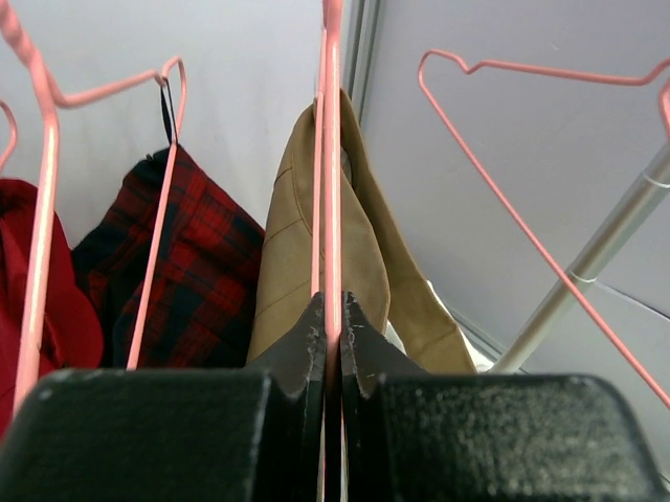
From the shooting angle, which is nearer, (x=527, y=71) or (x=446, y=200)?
(x=527, y=71)

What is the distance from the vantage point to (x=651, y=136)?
0.39 metres

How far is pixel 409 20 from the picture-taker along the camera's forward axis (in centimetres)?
50.7

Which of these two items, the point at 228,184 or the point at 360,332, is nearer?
the point at 360,332

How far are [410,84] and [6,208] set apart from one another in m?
0.47

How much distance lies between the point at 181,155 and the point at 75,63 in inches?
5.08

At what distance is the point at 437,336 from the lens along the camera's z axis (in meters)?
0.31

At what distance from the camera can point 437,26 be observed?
0.49 m

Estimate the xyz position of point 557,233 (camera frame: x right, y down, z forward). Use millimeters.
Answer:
(272, -25, 504)

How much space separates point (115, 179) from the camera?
1.384 ft

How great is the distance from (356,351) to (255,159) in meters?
0.51

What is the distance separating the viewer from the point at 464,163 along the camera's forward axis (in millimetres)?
550

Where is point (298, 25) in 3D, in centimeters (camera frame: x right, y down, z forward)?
(-4.7, -27.2, 48.3)

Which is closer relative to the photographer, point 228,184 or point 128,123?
point 128,123

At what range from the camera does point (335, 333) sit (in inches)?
4.16

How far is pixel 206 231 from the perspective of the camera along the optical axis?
343 mm

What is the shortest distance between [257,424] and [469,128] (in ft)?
1.79
